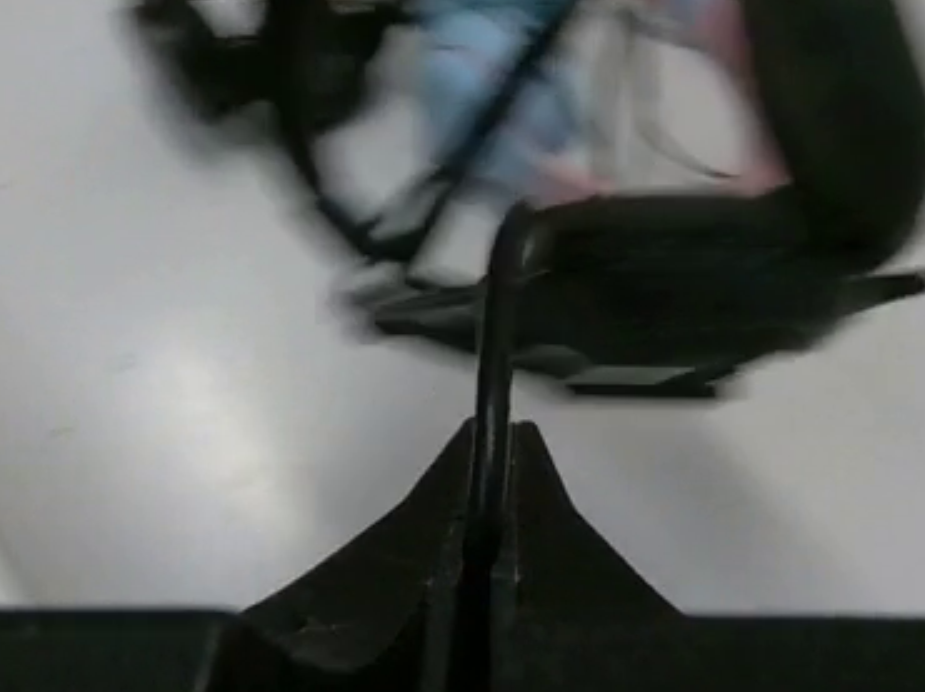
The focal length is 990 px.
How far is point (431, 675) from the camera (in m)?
0.041
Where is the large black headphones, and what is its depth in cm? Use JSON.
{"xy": [656, 293], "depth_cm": 25.0}
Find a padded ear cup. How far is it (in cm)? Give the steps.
Position in the image: (841, 81)
Endpoints: (765, 120), (918, 63)
Span in the image = sqrt((918 - 765)^2 + (120 - 63)^2) = 163 px
True span ≈ 3.9 cm
Distance = focal length * true span / span in the image = 990 * 3.9 / 163 = 23.7 cm
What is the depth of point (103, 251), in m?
0.471
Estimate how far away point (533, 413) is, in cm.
46.1
